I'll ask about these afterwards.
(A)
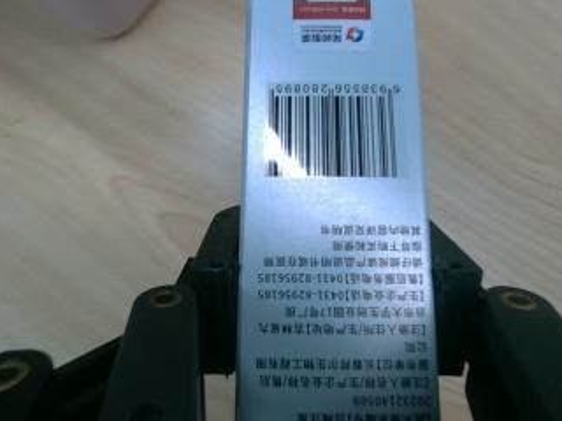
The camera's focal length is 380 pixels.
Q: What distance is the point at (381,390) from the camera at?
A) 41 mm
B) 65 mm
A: B
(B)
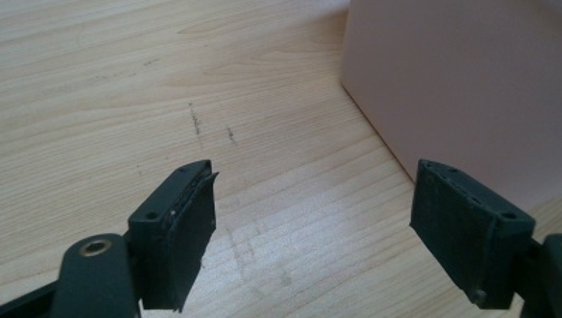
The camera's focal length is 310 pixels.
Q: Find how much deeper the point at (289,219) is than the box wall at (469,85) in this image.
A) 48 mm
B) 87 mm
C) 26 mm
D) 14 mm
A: A
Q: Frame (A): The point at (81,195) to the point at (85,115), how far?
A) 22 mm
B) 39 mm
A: B
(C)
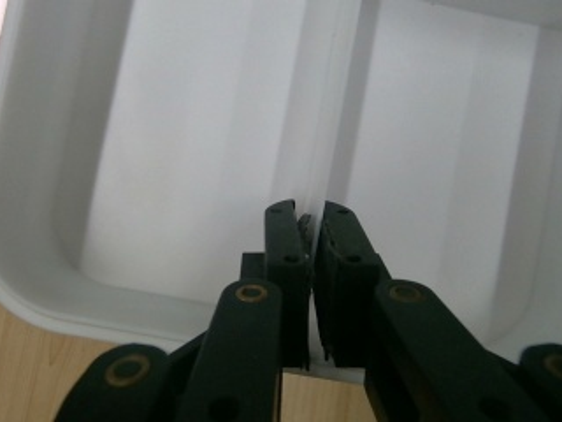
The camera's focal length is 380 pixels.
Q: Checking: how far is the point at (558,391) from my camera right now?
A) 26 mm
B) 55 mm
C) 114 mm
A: B
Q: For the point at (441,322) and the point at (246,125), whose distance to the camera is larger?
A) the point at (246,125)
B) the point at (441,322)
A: A
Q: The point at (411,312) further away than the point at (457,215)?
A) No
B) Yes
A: A
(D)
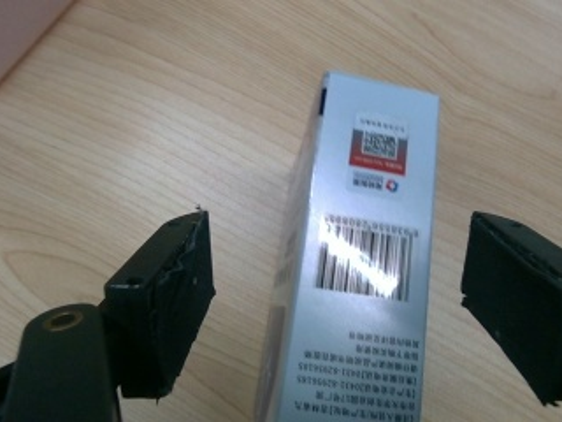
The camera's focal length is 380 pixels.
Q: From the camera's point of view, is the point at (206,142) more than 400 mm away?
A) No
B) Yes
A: A
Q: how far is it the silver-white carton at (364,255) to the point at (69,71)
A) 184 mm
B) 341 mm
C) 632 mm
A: A
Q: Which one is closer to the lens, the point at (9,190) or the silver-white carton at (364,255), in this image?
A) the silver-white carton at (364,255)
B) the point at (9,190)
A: A
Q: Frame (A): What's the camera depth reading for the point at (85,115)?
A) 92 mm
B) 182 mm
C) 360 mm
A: B
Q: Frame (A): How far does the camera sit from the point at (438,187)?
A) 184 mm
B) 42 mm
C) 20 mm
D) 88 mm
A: A
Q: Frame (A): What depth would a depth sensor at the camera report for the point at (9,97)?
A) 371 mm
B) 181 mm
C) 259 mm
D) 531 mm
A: B
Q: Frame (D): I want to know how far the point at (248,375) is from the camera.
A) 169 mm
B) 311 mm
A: A
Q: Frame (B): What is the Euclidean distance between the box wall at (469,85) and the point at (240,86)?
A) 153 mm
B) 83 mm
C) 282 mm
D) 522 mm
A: A
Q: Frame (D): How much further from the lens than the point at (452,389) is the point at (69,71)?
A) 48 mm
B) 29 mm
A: B
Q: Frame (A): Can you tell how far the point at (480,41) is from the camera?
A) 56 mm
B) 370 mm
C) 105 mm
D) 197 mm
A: D
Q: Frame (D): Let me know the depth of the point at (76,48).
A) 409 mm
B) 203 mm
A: B
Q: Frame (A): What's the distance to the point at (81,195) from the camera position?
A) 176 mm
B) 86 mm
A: A
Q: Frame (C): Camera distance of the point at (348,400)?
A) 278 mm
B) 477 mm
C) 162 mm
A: A
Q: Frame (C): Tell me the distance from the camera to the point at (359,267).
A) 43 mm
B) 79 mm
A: B
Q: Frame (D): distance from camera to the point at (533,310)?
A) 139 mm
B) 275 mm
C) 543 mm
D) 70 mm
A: D
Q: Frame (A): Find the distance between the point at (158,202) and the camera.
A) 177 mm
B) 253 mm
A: A
